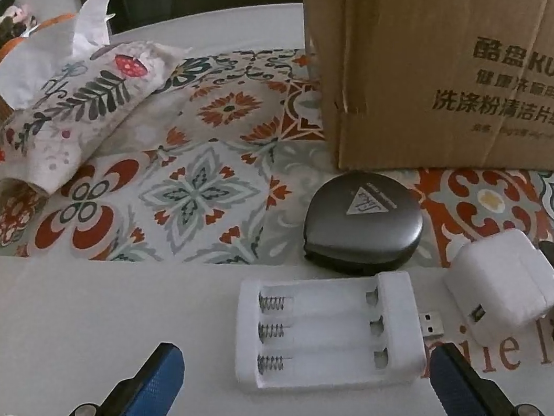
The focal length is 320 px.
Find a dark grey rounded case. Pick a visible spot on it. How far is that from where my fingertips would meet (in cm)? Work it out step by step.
Where the fingertips would meet: pixel (305, 341), depth ≈ 13.1 cm
Dark grey rounded case: pixel (363, 226), depth ≈ 13.7 cm
Ahead = object depth − fingertip depth = 13.7 − 13.1 = 0.6 cm
Right of the fingertips ≈ 2.5 cm
Down from the fingertips ≈ -4.8 cm
Distance = √(ahead² + right² + down²) = √(0.6² + 2.5² + (-4.8)²) = 5.4 cm
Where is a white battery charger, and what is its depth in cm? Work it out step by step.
Pixel: (326, 334)
Edges: (236, 339), (420, 327)
Span in pixels = √((420 − 236)² + (339 − 327)²) = 184 px
Real span ≈ 7.4 cm
Distance from the camera = focal length × real span ÷ span in pixels = 320 × 7.4 ÷ 184 = 12.9 cm
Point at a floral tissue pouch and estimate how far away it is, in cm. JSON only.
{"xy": [69, 111], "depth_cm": 18.1}
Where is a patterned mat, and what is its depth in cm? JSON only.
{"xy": [205, 174], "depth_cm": 19.8}
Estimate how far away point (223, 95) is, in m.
0.258
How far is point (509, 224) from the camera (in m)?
0.169
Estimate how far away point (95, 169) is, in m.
0.211
